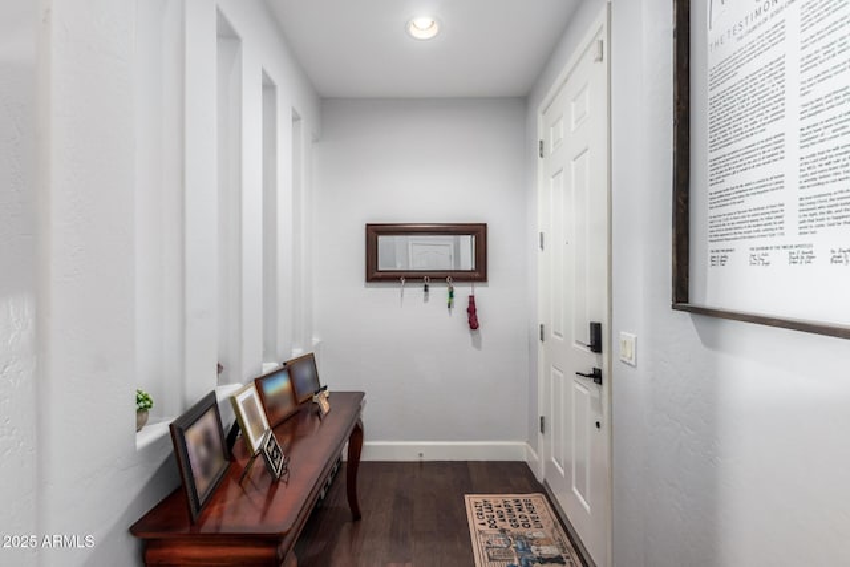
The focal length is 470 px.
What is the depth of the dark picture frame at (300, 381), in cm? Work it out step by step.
Edge pixels: (298, 356), (312, 398)
Actual size ≈ 21.5 cm
Apparent size = √((312 − 298)² + (398 − 356)²) = 44 px
Distance = focal length × actual size ÷ apparent size = 470 × 21.5 ÷ 44 = 229.7 cm
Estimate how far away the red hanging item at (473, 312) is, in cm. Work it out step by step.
Edge pixels: (469, 294), (474, 330)
Actual size ≈ 25.0 cm
Apparent size = √((474 − 469)² + (330 − 294)²) = 36 px
Distance = focal length × actual size ÷ apparent size = 470 × 25.0 ÷ 36 = 326.4 cm
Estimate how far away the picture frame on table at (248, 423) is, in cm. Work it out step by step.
Edge pixels: (238, 390), (259, 452)
Actual size ≈ 22.6 cm
Apparent size = √((259 − 238)² + (452 − 390)²) = 65 px
Distance = focal length × actual size ÷ apparent size = 470 × 22.6 ÷ 65 = 163.4 cm
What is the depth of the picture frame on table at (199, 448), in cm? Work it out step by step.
Edge pixels: (214, 391), (193, 522)
Actual size ≈ 36.7 cm
Apparent size = √((214 − 193)² + (522 − 391)²) = 133 px
Distance = focal length × actual size ÷ apparent size = 470 × 36.7 ÷ 133 = 129.7 cm
